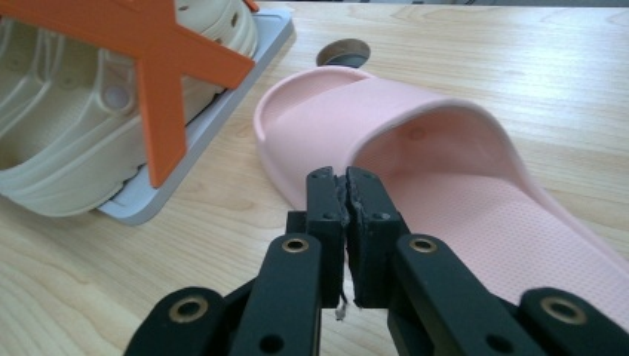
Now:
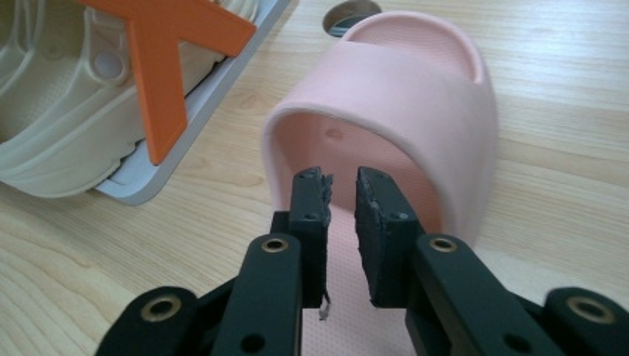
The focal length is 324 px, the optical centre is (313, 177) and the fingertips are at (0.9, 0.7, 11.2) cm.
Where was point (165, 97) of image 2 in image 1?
[167, 124]
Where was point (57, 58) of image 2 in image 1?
[71, 88]
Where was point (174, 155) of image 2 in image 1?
[173, 178]
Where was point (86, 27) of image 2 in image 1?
[100, 63]
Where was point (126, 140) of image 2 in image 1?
[129, 164]
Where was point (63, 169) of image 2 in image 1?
[69, 190]
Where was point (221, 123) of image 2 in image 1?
[218, 150]
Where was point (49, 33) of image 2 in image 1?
[66, 66]
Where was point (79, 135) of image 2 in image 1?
[87, 159]
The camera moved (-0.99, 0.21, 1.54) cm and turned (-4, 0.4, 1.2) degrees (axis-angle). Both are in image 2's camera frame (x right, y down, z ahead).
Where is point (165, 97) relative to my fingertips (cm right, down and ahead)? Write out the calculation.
In image 1: (167, 124)
Lens distortion: small
Corrected for the turn = (167, 124) rotated by (4, -0.4, -1.2) degrees = (161, 103)
Disparity in y = 103 - 97 = 6 px, too small to triangulate
Depth: about 21.2 cm
Right of the camera = (x - centre x) * depth / focal length = (165 - 313) * 21.2 / 324 = -9.7 cm
Down from the camera = (y - centre y) * depth / focal length = (97 - 177) * 21.2 / 324 = -5.2 cm
Offset = (right, down, depth) - fingertips = (-9.7, -5.2, 21.2) - (0.9, 0.7, 11.2) = (-10.6, -5.9, 10.0) cm
Between the fingers? no
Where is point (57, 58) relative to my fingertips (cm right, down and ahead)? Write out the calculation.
In image 1: (71, 88)
Lens distortion: small
Corrected for the turn = (71, 88) rotated by (4, -0.4, -1.2) degrees = (60, 68)
Disparity in y = 68 - 58 = 10 px
Pixels from centre = 68 - 177 = -109 px
Depth = (focal length * move down - pixels from centre * move ahead) / disparity = (324 * 0.21 - (-109) * 1.54) / 10 = (68.04 - (-167.86)) / 10 = 235.9 / 10 = 23.6 cm
Right of the camera: about -18.9 cm
Down from the camera: about -8.8 cm
Offset = (right, down, depth) - fingertips = (-18.9, -8.8, 23.6) - (0.9, 0.7, 11.2) = (-19.8, -9.5, 12.4) cm
Between the fingers? no
